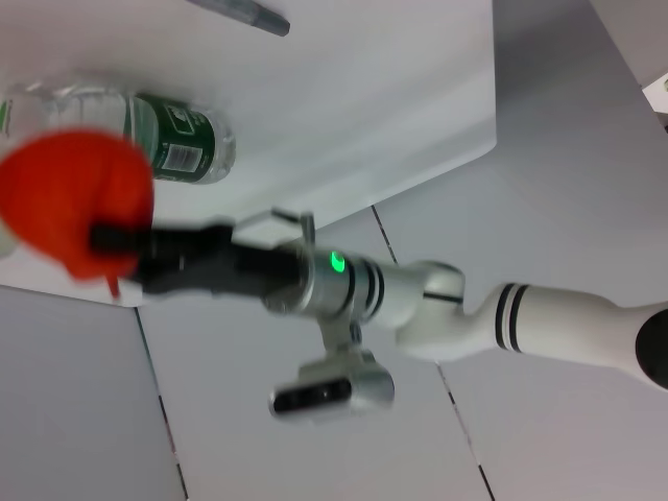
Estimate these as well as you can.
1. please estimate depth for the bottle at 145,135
Roughly 0.462 metres.
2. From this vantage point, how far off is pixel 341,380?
Roughly 0.469 metres.
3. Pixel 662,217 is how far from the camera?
Roughly 0.815 metres.
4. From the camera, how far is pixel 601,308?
Roughly 0.511 metres.
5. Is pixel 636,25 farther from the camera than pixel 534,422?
Yes.
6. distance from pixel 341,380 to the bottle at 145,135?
Roughly 0.230 metres.
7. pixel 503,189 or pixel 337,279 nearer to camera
Pixel 337,279.
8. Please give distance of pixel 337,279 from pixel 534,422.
Roughly 0.443 metres.
